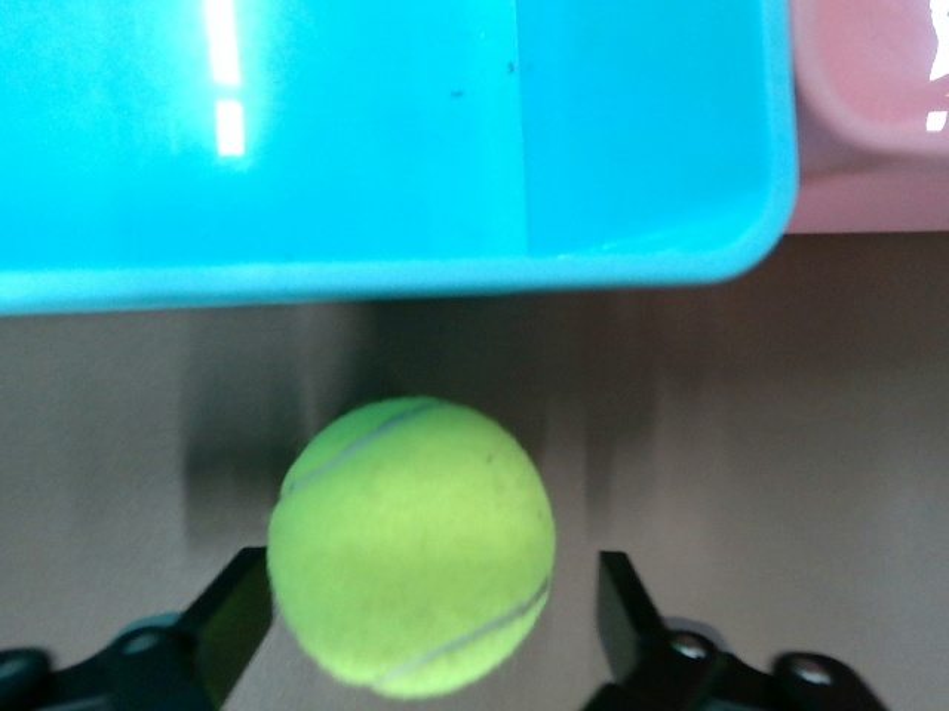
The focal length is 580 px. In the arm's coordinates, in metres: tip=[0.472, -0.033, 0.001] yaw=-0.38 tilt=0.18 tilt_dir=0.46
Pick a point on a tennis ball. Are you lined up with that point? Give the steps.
Tennis ball: pixel (409, 551)
Going straight down, the gripper lands at: (440, 566)
Gap right in the image ≈ -0.009 m
Gap up in the image ≈ 0.021 m
Image right, in the arm's axes = (cos(yaw), sin(yaw)) = (cos(-0.38), sin(-0.38)) = (0.929, -0.371)
Image up, in the arm's axes = (-sin(yaw), cos(yaw)) = (0.371, 0.929)
Move = gap right × image right + gap up × image up = -0.009 × (0.929, -0.371) + 0.021 × (0.371, 0.929) = (-0.001, 0.023) m
Goal = tip + move = (0.472, -0.033) + (-0.001, 0.023) = (0.471, -0.010) m
Distance to move = √((-0.001)² + 0.023²) = 0.023 m
Lined up (within 0.02 m)? 0.023 ≥ 0.02, so no
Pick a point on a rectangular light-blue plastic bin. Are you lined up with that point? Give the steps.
Rectangular light-blue plastic bin: pixel (205, 151)
Going straight down, the gripper lands at: (440, 566)
Gap right in the image ≈ -0.066 m
Gap up in the image ≈ 0.120 m
Image right, in the arm's axes = (cos(yaw), sin(yaw)) = (cos(-0.38), sin(-0.38)) = (0.929, -0.371)
Image up, in the arm's axes = (-sin(yaw), cos(yaw)) = (0.371, 0.929)
Move = gap right × image right + gap up × image up = -0.066 × (0.929, -0.371) + 0.120 × (0.371, 0.929) = (-0.017, 0.136) m
Goal = tip + move = (0.472, -0.033) + (-0.017, 0.136) = (0.455, 0.103) m
Distance to move = √((-0.017)² + 0.136²) = 0.137 m
Lined up (within 0.02 m)? 0.137 ≥ 0.02, so no
